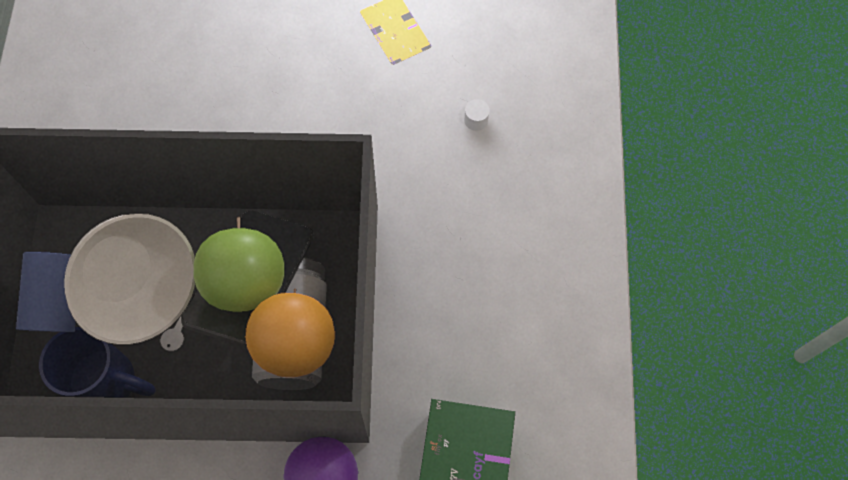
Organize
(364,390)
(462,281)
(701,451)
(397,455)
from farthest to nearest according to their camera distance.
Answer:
1. (701,451)
2. (462,281)
3. (397,455)
4. (364,390)

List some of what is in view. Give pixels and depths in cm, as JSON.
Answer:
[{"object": "mug", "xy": [85, 365], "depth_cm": 95.8}, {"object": "cylinder", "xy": [44, 293], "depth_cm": 84.5}]

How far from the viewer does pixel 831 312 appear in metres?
1.887

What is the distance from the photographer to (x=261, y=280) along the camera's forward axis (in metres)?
0.823

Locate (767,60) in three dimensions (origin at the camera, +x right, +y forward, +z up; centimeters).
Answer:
(77.4, 210.0, 40.4)

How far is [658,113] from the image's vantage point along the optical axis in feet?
6.719

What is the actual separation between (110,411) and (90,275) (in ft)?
0.420

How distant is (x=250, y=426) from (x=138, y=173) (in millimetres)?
286

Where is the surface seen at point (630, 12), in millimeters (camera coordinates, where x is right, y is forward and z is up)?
(475, 2143, 523)

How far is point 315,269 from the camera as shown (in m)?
0.946

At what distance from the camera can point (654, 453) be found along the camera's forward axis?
1.781 metres

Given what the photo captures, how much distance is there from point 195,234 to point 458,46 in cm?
37.8

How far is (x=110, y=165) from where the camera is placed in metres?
0.929

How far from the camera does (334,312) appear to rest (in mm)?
986

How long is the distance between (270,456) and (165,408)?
179 mm

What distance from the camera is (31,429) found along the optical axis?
0.893 m

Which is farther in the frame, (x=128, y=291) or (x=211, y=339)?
(x=211, y=339)

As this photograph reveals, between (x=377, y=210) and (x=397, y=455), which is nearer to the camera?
(x=397, y=455)
